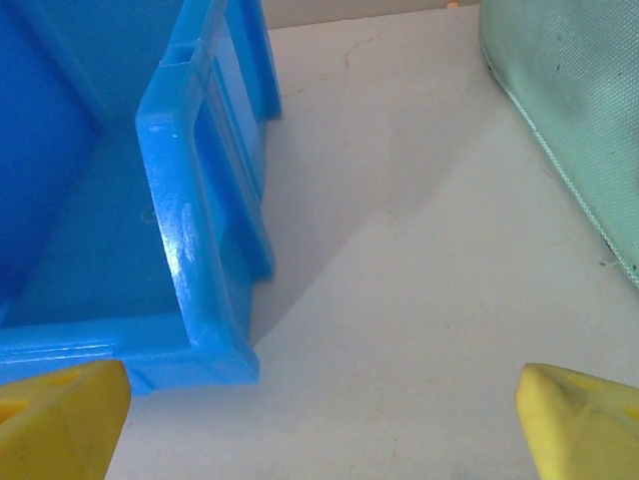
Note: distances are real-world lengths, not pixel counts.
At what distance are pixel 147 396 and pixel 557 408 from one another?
5.99 inches

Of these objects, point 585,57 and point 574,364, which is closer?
point 574,364

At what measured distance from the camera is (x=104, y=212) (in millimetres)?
234

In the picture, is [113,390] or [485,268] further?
[485,268]

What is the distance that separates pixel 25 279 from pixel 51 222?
39mm

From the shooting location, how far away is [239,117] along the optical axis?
0.18 meters

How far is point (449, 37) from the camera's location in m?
0.32

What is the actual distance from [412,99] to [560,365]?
0.19 metres

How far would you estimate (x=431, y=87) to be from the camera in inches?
10.96

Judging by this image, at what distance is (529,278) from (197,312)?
14.4 cm

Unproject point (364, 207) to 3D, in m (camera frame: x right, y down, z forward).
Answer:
(0.024, -0.018, 0.216)

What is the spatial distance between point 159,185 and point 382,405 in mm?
113

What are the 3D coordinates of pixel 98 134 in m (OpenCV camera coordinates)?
(-0.159, -0.076, 0.281)

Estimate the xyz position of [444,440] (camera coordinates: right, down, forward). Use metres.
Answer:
(0.045, 0.073, 0.142)

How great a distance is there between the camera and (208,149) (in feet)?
0.45

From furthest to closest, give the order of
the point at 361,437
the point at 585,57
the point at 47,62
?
the point at 47,62
the point at 585,57
the point at 361,437

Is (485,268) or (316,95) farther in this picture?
(316,95)

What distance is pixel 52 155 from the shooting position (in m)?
0.25

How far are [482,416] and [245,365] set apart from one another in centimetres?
8.9

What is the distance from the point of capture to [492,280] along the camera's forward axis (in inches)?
7.04

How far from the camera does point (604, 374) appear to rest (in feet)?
0.49

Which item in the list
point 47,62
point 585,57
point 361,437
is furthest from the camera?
point 47,62

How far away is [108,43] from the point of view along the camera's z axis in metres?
0.24
